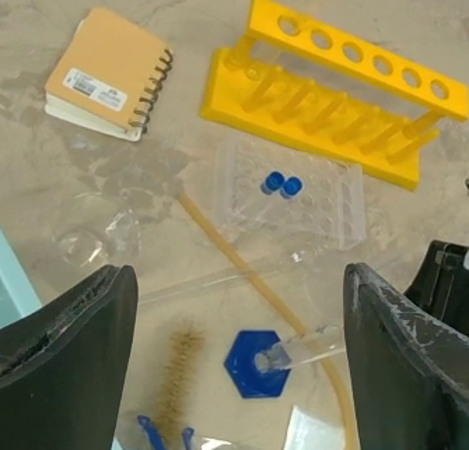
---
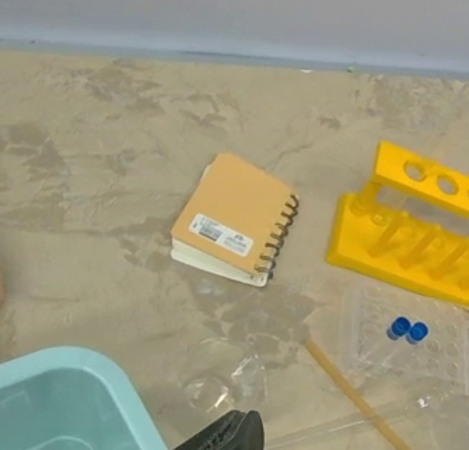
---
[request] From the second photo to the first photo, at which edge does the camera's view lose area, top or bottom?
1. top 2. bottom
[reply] 1
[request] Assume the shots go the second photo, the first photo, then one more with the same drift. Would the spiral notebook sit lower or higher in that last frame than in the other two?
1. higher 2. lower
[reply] 1
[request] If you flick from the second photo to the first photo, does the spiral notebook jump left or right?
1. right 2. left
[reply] 2
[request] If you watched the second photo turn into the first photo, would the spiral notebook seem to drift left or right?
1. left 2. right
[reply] 1
